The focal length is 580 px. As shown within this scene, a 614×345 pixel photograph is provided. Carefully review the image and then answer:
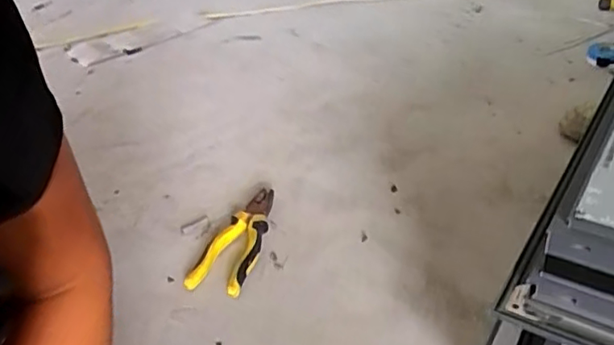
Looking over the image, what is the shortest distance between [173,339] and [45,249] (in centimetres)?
33.7

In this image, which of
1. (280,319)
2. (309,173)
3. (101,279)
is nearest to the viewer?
(101,279)

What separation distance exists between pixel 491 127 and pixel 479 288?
363mm

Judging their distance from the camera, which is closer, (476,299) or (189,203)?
(476,299)

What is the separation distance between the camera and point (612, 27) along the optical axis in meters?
1.184

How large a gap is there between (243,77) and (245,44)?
18.1 centimetres

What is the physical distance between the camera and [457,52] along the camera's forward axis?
3.891ft

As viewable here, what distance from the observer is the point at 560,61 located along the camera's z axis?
1.063 metres

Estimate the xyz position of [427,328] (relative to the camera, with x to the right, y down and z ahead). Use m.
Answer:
(0.125, 0.162, 0.601)

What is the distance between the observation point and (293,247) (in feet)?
2.369

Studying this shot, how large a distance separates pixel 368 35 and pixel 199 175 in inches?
21.93

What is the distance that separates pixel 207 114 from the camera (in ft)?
3.236

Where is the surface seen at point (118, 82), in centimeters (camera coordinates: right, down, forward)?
(-35.0, -16.7, 107.7)

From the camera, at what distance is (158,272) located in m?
0.712

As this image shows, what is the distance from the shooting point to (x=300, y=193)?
0.805 meters

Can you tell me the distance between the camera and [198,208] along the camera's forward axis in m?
0.802

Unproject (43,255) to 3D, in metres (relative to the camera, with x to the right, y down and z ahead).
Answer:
(-0.141, 0.045, 0.310)

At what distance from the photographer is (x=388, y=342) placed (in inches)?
23.30

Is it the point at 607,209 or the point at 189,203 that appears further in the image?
the point at 189,203

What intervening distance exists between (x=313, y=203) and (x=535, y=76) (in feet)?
1.647

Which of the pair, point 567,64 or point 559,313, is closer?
point 559,313

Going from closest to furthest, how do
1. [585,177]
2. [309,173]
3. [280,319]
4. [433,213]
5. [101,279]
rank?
[101,279], [585,177], [280,319], [433,213], [309,173]

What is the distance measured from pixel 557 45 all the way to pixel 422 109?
14.84 inches
